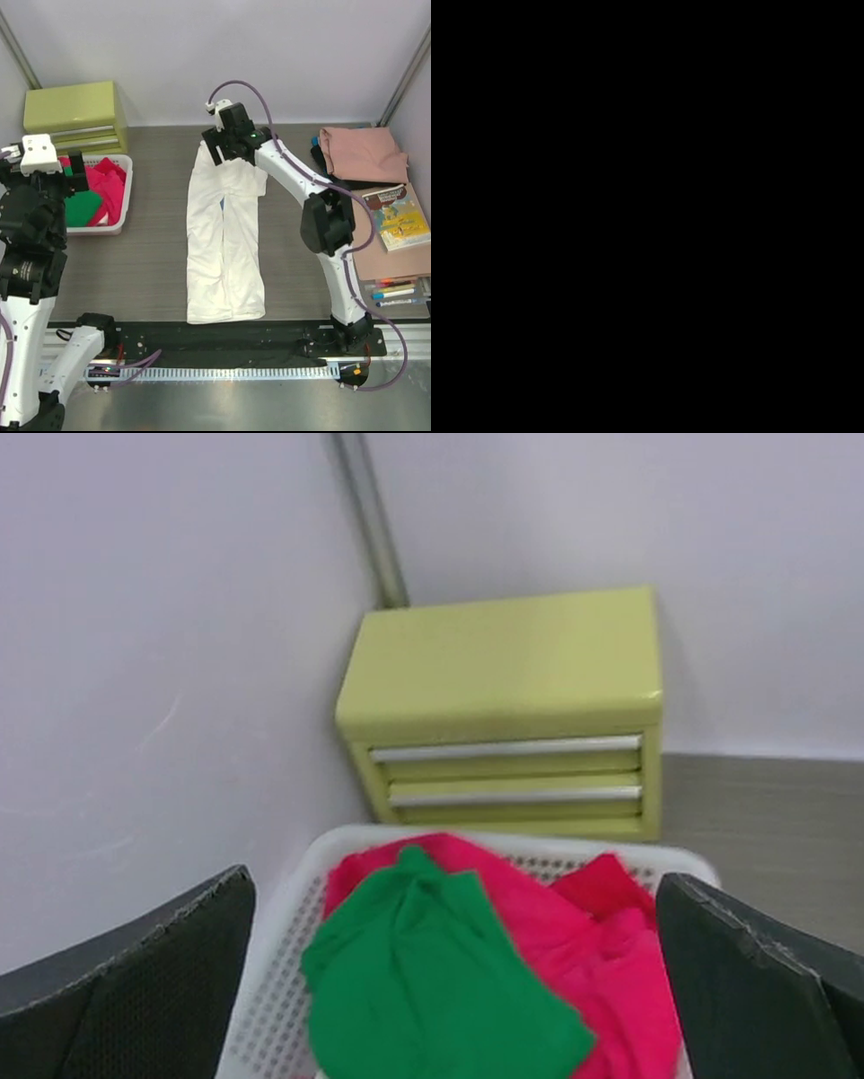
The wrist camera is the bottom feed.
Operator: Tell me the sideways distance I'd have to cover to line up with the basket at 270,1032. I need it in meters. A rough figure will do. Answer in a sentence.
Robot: Centering the tool tip on the basket at 270,1032 calls for a sideways translation of 0.16 meters to the left.
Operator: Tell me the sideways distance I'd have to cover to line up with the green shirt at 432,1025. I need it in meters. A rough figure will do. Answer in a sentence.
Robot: Centering the tool tip on the green shirt at 432,1025 calls for a sideways translation of 0.03 meters to the left.
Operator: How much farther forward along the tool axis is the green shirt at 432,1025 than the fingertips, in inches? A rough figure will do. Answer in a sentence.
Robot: Along the gripper's pointing direction, the green shirt at 432,1025 lies ahead of the fingertips by 4 inches.
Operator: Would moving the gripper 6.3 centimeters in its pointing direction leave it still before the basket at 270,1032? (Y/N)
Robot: Y
